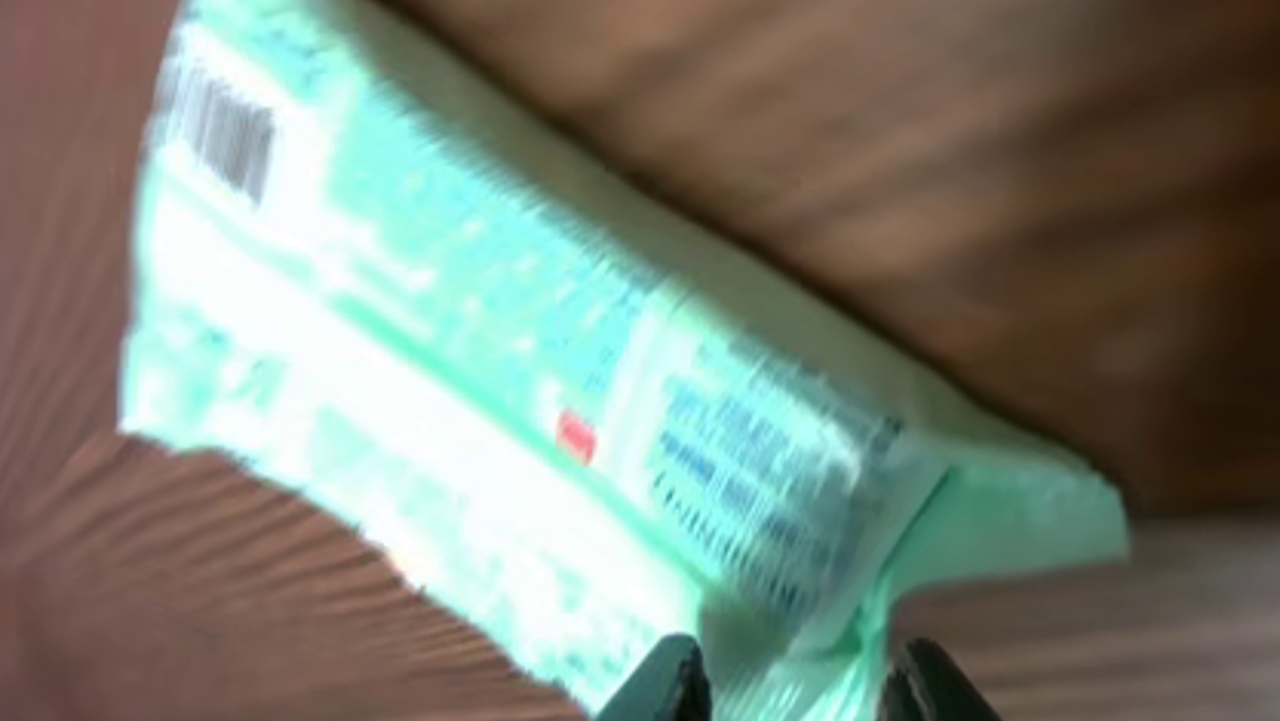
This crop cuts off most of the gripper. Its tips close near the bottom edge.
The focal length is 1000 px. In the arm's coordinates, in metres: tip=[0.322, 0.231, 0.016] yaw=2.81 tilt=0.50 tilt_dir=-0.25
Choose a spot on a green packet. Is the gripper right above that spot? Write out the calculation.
Green packet: at (640, 455)
Where the gripper would land: (837, 627)
Gap right in the image ~ -0.024 m
Gap up in the image ~ 0.013 m
Image right, in the arm's axes = (cos(yaw), sin(yaw)) = (cos(2.81), sin(2.81)) = (-0.946, 0.326)
Image up, in the arm's axes = (-sin(yaw), cos(yaw)) = (-0.326, -0.946)
Move = gap right * image right + gap up * image up = -0.024 * (-0.946, 0.326) + 0.013 * (-0.326, -0.946) = (0.018, -0.020) m
Goal = tip + move = (0.322, 0.231) + (0.018, -0.020) = (0.340, 0.211) m
Length of the move = sqrt(0.018**2 + (-0.020)**2) = 0.027 m
Lined up (within 0.02 m)? 0.027 >= 0.02, so no
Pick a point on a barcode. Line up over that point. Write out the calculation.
Barcode: at (219, 121)
Where the gripper would land: (837, 627)
Gap right in the image ~ -0.087 m
Gap up in the image ~ 0.041 m
Image right, in the arm's axes = (cos(yaw), sin(yaw)) = (cos(2.81), sin(2.81)) = (-0.946, 0.326)
Image up, in the arm's axes = (-sin(yaw), cos(yaw)) = (-0.326, -0.946)
Move = gap right * image right + gap up * image up = -0.087 * (-0.946, 0.326) + 0.041 * (-0.326, -0.946) = (0.069, -0.067) m
Goal = tip + move = (0.322, 0.231) + (0.069, -0.067) = (0.391, 0.164) m
Length of the move = sqrt(0.069**2 + (-0.067)**2) = 0.096 m
Lined up already (within 0.02 m)? 0.096 >= 0.02, so no
